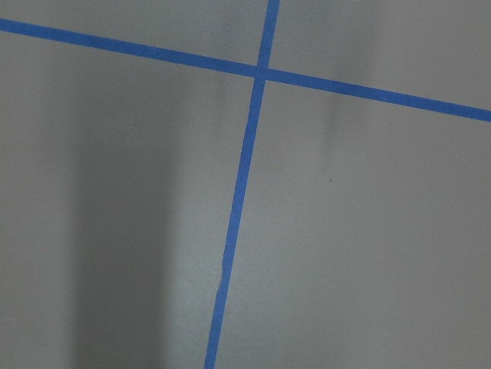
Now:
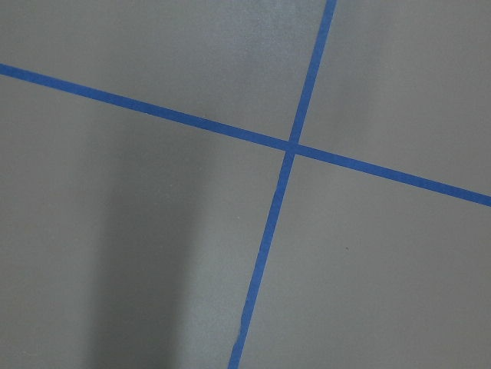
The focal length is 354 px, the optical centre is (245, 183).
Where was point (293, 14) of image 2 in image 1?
out of view
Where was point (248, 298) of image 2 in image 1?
[227, 242]
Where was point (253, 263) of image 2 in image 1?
[230, 204]
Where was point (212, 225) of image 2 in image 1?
[181, 167]
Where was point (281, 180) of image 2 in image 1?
[252, 111]
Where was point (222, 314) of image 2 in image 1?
[201, 261]
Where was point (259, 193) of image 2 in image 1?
[229, 127]
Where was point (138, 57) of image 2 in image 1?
out of view
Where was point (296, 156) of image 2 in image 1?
[267, 82]
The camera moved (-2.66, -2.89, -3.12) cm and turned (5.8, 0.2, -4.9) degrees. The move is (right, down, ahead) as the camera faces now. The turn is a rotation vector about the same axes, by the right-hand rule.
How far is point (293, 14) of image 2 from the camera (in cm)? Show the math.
In image 1: out of view, so can't triangulate
Depth by eye ≈ 35.5 cm
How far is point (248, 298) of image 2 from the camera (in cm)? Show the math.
In image 1: (227, 242)
Lens distortion: small
Corrected for the turn = (227, 242) rotated by (-5.8, -0.2, 4.9) degrees = (219, 278)
Parallax in x = 219 - 248 = -29 px
Pixels from centre = 219 - 245 = -26 px
Depth = (focal length · move right - pixels from centre · move ahead) / parallax = (354 · (-2.66) - (-26) · (-3.12)) / (-29) = (-941.64 - 81.12) / (-29) = -1022.76 / (-29) = 35.3 cm
